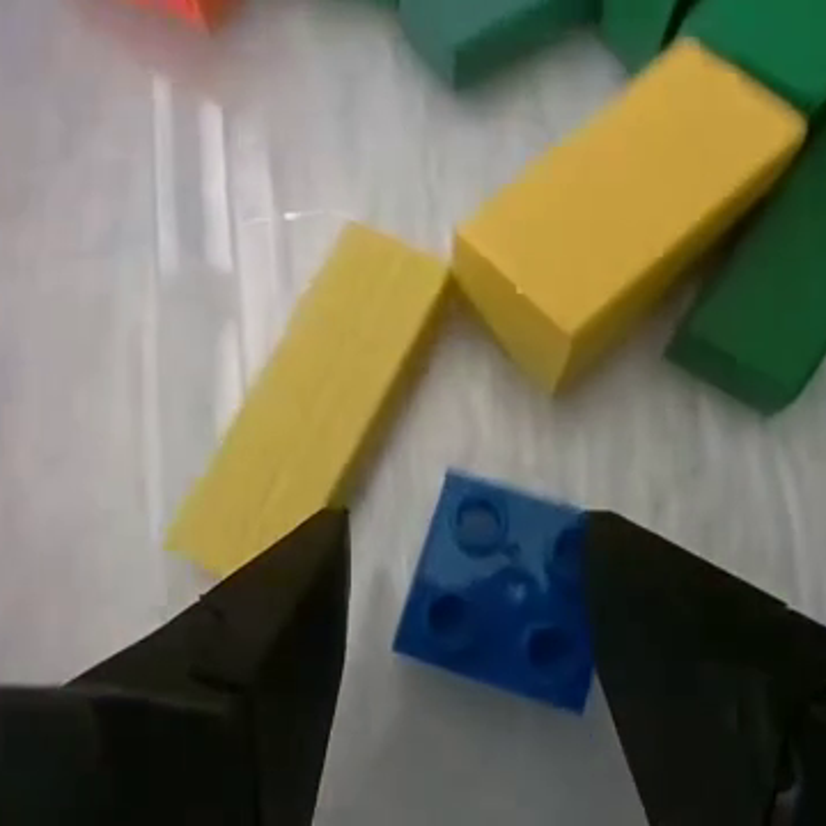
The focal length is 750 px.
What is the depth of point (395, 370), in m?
0.141
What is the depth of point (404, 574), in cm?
14.3
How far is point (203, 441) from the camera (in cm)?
15.4
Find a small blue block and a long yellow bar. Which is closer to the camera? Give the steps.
Small blue block: pixel (499, 593), depth ≈ 11.9 cm
Long yellow bar: pixel (310, 398), depth ≈ 14.0 cm
Compare the depths: 11.9 < 14.0
Answer: small blue block
